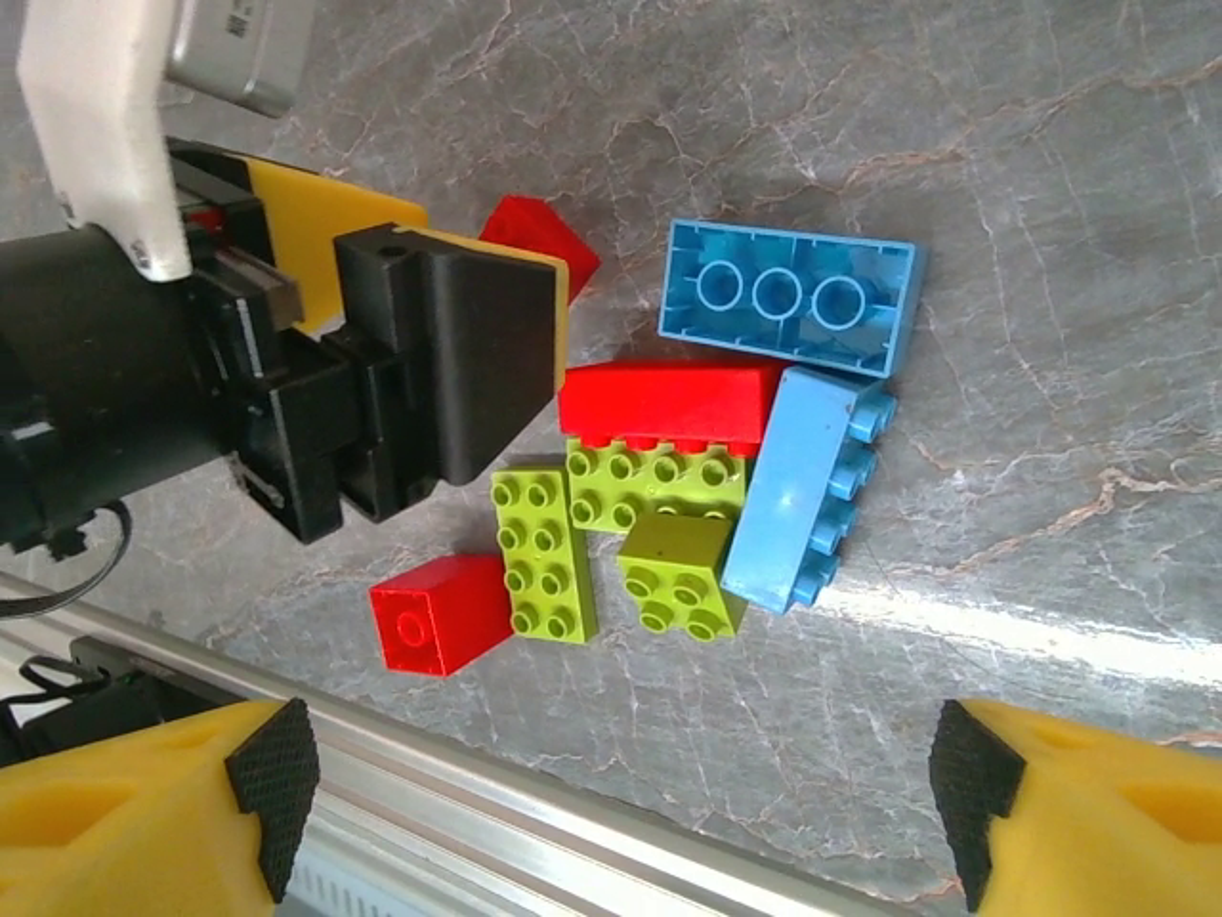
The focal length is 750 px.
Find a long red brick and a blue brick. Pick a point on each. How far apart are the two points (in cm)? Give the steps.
Long red brick: pixel (669, 402), depth ≈ 20.3 cm
Blue brick: pixel (789, 297), depth ≈ 19.5 cm
Gap across the image ≈ 4.1 cm
Depth gap = 20.3 − 19.5 = 0.8 cm
Total distance = √(gap across the image² + depth gap²) = √(4.1² + 0.8²) = 4.2 cm
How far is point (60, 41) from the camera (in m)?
0.133
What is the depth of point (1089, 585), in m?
0.186
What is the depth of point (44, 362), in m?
0.133
